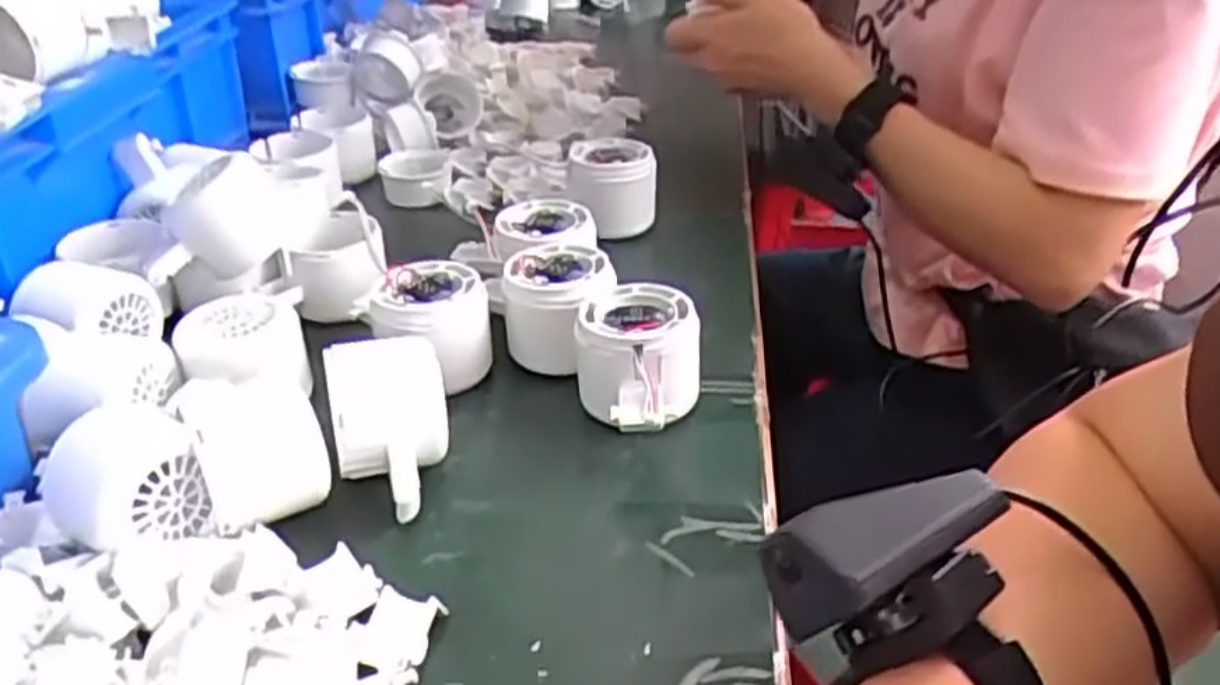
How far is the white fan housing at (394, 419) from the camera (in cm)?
43.2
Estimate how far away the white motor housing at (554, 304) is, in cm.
52.8
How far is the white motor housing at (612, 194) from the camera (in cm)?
66.2
